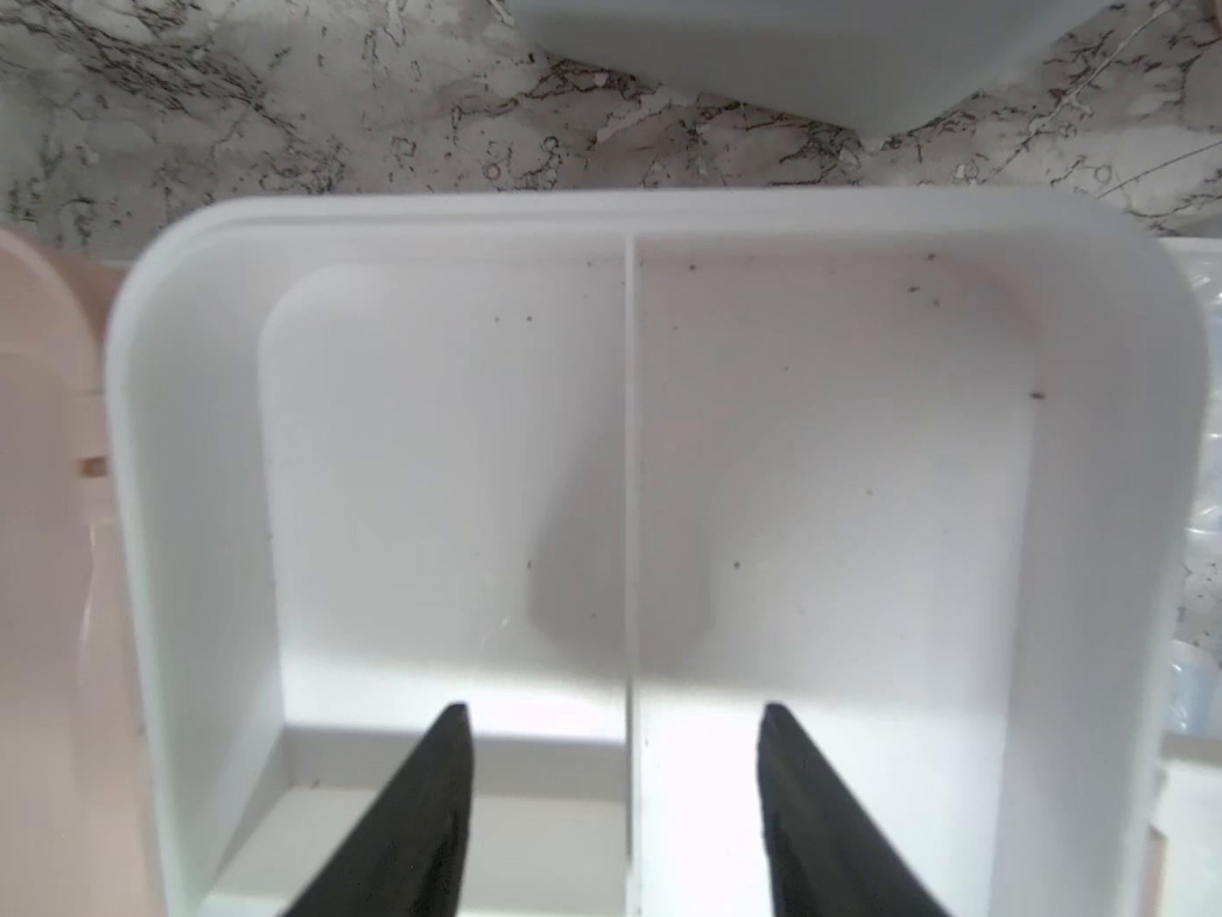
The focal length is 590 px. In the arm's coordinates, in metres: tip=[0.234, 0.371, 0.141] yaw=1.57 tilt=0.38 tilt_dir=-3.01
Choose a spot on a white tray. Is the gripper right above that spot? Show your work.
White tray: pixel (618, 464)
Going straight down, the gripper lands at: (627, 673)
Gap right in the image ≈ -0.002 m
Gap up in the image ≈ 0.039 m
Image right, in the arm's axes = (cos(yaw), sin(yaw)) = (cos(1.57), sin(1.57)) = (0.001, 1.000)
Image up, in the arm's axes = (-sin(yaw), cos(yaw)) = (-1.000, 0.001)
Move = gap right * image right + gap up * image up = -0.002 * (0.001, 1.000) + 0.039 * (-1.000, 0.001) = (-0.039, -0.002) m
New position = tip + move = (0.234, 0.371) + (-0.039, -0.002) = (0.195, 0.369) m
Length of the move = sqrt((-0.039)^2 + (-0.002)^2) = 0.039 m
Lined up (within 0.02 m)? 0.039 >= 0.02, so no
